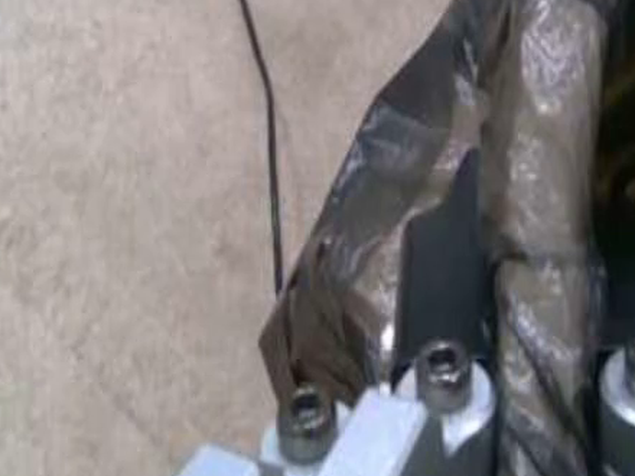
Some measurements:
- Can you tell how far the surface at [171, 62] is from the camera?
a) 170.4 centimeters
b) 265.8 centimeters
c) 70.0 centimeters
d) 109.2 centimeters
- c) 70.0 centimeters
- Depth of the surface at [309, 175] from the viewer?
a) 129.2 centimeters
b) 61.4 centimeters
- b) 61.4 centimeters
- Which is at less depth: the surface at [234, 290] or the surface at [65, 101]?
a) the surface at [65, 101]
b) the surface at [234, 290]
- b) the surface at [234, 290]
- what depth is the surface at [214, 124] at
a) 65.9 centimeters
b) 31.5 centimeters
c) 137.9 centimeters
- a) 65.9 centimeters
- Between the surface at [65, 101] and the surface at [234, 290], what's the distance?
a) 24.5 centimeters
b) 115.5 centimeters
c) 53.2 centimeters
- a) 24.5 centimeters
